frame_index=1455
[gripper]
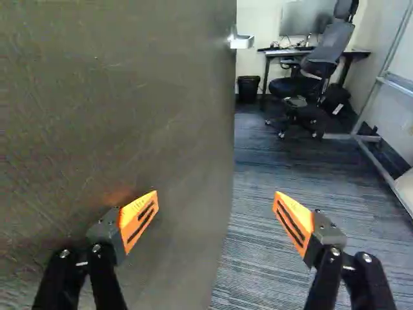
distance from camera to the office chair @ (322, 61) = 1.26 m.
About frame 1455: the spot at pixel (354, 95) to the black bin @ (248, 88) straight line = 1.48 m.
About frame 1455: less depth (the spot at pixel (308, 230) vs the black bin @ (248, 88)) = The spot at pixel (308, 230).
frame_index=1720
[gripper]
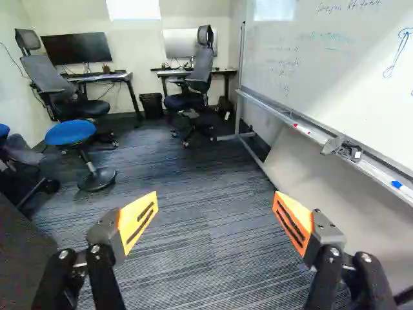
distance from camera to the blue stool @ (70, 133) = 1.11 m.
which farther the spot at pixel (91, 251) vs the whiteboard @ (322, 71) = The whiteboard @ (322, 71).
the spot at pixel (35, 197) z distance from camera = 1.31 m.
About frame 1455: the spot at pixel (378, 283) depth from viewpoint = 0.08 m.
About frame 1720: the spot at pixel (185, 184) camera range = 1.45 m.
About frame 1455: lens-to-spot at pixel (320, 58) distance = 1.50 m.
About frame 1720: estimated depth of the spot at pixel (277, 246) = 1.01 m.
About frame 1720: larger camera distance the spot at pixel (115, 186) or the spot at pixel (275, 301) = The spot at pixel (115, 186).
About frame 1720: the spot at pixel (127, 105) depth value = 2.84 m.
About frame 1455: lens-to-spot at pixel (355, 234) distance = 0.94 m.
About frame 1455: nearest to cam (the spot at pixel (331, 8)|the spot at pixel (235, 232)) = The spot at pixel (235, 232).
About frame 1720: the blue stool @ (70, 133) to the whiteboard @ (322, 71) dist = 1.65 m.
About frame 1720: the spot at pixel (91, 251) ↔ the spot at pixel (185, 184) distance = 1.38 m.
